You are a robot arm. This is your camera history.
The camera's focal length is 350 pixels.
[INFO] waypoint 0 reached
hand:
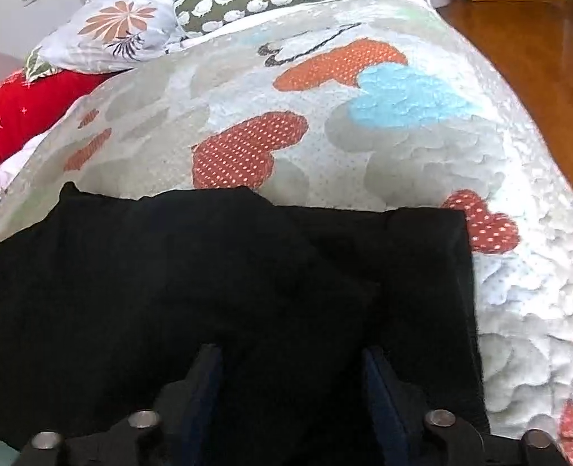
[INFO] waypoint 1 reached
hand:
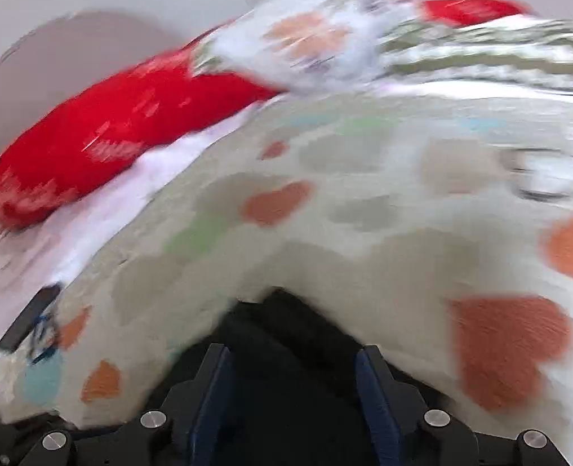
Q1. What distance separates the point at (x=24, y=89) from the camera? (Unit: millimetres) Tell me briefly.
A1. The point at (x=24, y=89) is at a depth of 1175 millimetres.

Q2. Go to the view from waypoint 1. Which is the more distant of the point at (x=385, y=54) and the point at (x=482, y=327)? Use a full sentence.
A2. Out of the point at (x=385, y=54) and the point at (x=482, y=327), the one further from the camera is the point at (x=385, y=54).

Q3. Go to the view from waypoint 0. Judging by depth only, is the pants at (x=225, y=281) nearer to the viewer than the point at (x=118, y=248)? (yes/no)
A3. yes

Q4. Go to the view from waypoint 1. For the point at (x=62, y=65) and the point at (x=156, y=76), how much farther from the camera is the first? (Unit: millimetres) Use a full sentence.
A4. Depth-wise, the point at (x=62, y=65) exceeds the point at (x=156, y=76) by 544 millimetres.

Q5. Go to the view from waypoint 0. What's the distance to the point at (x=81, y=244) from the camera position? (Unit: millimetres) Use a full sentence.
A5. From the lens, the point at (x=81, y=244) is about 207 millimetres away.

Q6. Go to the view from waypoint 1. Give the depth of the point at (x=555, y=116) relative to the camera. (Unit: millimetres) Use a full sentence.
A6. The distance from the camera to the point at (x=555, y=116) comes out to 346 millimetres.

